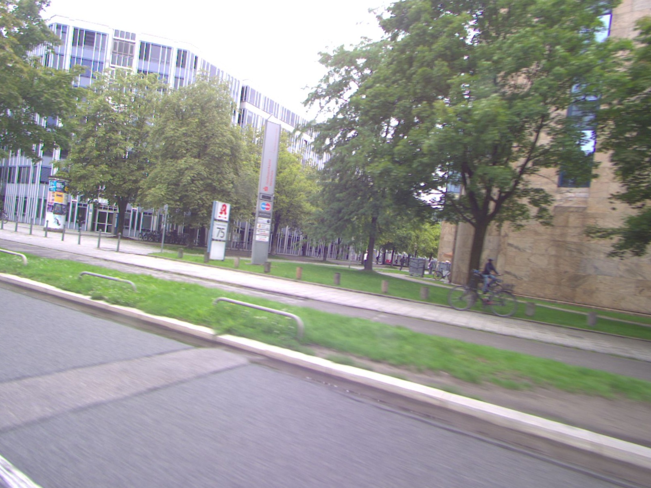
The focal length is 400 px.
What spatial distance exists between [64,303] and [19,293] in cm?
113

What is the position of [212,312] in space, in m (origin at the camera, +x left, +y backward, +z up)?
(1.93, -6.73, -1.13)

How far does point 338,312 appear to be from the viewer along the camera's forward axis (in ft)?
31.0

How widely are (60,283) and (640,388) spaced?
10431mm

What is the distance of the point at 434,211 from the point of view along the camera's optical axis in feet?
52.5

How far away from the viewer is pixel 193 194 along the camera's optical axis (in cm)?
2635

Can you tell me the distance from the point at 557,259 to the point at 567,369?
1810 centimetres

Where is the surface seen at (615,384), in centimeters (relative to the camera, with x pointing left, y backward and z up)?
(-414, -588, -193)

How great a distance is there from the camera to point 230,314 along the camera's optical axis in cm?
676

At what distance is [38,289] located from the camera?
26.2 ft

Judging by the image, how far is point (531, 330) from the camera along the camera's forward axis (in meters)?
9.93

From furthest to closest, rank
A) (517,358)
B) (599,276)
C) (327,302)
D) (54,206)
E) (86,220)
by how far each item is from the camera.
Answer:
(86,220)
(54,206)
(599,276)
(327,302)
(517,358)

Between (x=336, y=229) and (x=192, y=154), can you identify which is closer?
(x=336, y=229)

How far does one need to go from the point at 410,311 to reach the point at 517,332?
2.50 metres

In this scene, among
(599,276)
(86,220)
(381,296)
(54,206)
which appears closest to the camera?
(381,296)

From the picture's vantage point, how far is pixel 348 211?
2258 centimetres

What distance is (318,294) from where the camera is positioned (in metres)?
11.8

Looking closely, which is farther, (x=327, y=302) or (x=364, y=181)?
(x=364, y=181)

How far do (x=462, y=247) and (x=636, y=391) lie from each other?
21.0 m

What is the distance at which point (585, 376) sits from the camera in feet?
20.0

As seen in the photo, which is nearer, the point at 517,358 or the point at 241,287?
the point at 517,358

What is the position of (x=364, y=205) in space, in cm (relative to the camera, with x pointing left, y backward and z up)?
(-208, -2177, 197)

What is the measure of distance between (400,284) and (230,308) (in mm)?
13648
